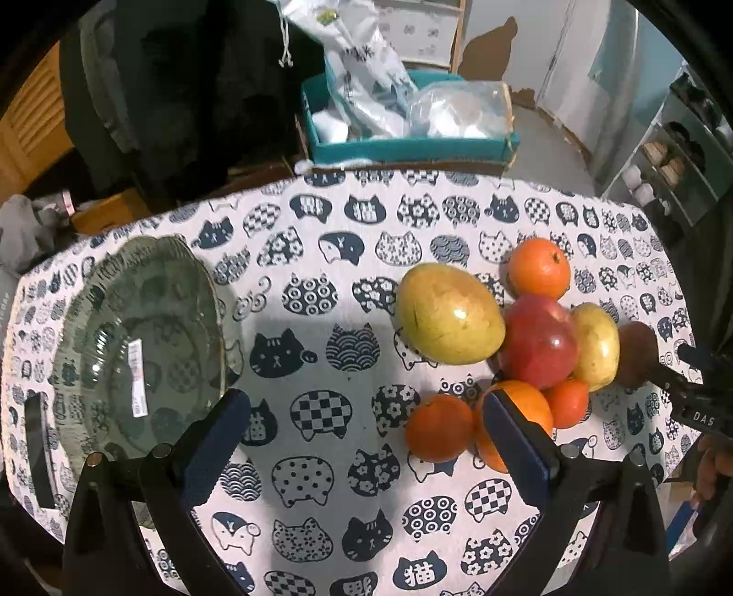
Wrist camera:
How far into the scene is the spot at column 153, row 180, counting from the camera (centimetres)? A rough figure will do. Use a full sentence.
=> The spot at column 153, row 180 lies at roughly 36 centimetres from the camera.
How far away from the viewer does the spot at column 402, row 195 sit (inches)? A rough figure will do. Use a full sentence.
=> Seen from the camera, the spot at column 402, row 195 lies at a depth of 10 inches.
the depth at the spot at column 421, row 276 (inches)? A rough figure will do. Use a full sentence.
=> The camera is separated from the spot at column 421, row 276 by 7 inches.
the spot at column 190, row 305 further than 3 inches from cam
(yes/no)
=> Yes
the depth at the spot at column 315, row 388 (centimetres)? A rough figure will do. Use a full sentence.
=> In camera coordinates, the spot at column 315, row 388 has a depth of 18 centimetres.
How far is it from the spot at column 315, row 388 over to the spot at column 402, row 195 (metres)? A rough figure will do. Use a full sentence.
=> The spot at column 315, row 388 and the spot at column 402, row 195 sit about 0.19 metres from each other.
